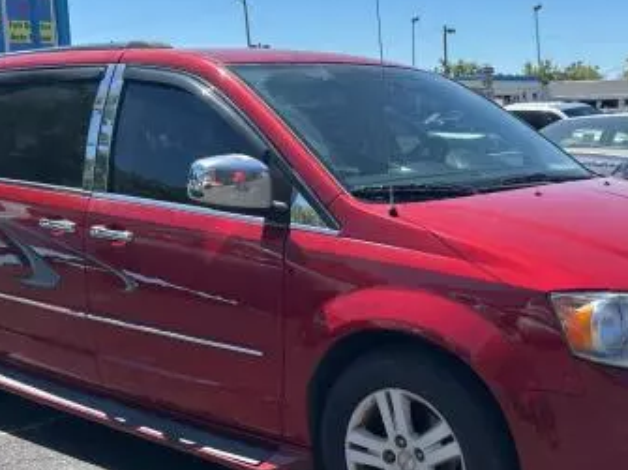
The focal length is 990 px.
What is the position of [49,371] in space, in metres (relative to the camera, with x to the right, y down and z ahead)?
(-1.25, 0.65, 4.78)

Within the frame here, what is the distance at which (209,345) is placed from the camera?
386 cm

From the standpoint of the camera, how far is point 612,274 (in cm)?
300

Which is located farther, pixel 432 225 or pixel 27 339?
pixel 27 339

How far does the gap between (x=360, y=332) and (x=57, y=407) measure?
1875 millimetres

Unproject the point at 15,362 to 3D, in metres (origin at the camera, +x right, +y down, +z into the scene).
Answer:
(-1.48, 0.64, 5.03)

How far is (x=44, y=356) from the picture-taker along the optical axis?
4.76 m

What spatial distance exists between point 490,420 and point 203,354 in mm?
1299

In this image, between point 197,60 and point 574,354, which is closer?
point 574,354

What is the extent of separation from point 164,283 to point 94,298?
0.49m

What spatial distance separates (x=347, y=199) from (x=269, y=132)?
47 cm

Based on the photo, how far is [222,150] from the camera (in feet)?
12.9

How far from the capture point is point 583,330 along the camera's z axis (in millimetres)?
2901

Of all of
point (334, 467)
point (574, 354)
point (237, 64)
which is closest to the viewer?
point (574, 354)

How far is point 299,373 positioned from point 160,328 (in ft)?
2.50

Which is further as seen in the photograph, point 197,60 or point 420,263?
point 197,60

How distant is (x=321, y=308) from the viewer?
3.45 meters

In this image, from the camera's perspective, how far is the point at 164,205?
406 centimetres

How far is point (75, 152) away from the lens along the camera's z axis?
4.56 metres

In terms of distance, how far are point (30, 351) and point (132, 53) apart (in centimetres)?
151

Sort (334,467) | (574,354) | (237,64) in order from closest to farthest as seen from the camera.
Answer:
(574,354) → (334,467) → (237,64)

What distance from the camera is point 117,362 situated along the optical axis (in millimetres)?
4298

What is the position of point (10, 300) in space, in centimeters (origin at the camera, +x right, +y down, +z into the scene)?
(-145, 32, 485)
